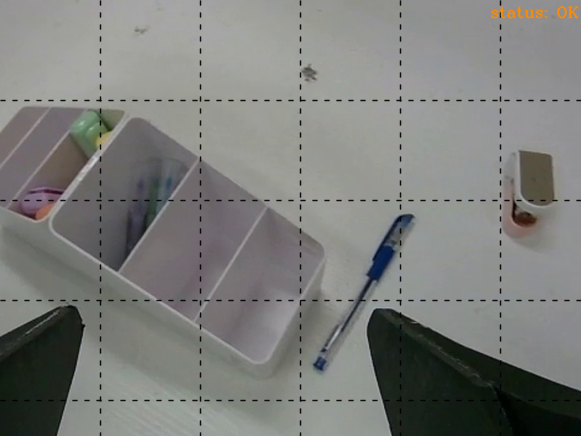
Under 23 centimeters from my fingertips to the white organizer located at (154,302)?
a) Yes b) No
a)
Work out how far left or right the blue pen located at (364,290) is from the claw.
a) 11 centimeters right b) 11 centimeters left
a)
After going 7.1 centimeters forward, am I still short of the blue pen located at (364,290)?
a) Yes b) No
a)
